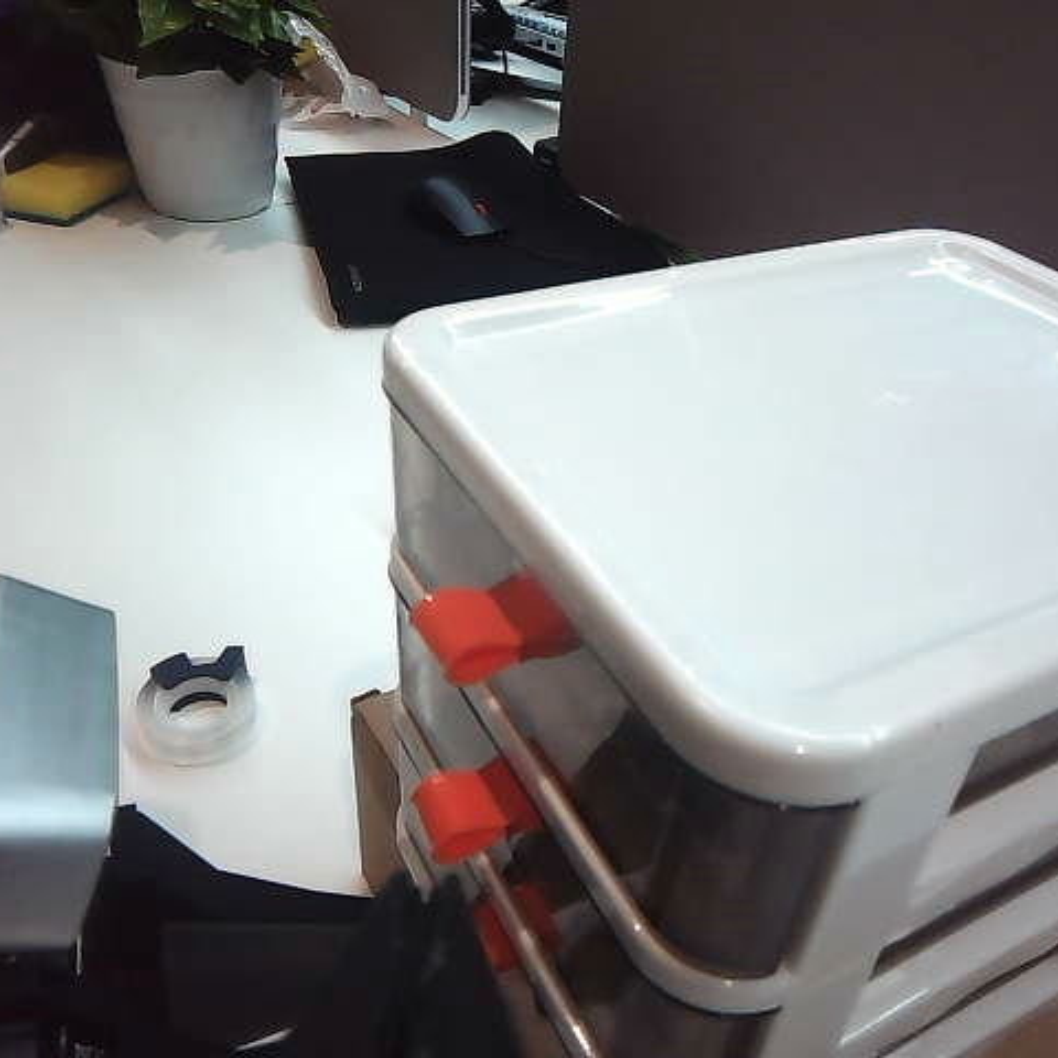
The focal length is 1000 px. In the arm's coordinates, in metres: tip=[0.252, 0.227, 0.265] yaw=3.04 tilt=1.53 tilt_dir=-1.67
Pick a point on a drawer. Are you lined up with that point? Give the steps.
Drawer: at (799, 532)
Where the gripper would land, going straight down: (427, 926)
Offset right in the picture ≈ 0.049 m
Offset up in the picture ≈ 0.069 m
Picture right, in the arm's axes = (cos(yaw), sin(yaw)) = (cos(3.04), sin(3.04)) = (-0.995, 0.101)
Picture up, in the arm's axes = (-sin(yaw), cos(yaw)) = (-0.101, -0.995)
Move = offset right × picture right + offset up × picture up = 0.049 × (-0.995, 0.101) + 0.069 × (-0.101, -0.995) = (-0.056, -0.064) m
New position = tip + move = (0.252, 0.227) + (-0.056, -0.064) = (0.196, 0.163) m
Distance to move = √((-0.056)² + (-0.064)²) = 0.085 m
Lined up (within 0.02 m)? 0.085 ≥ 0.02, so no
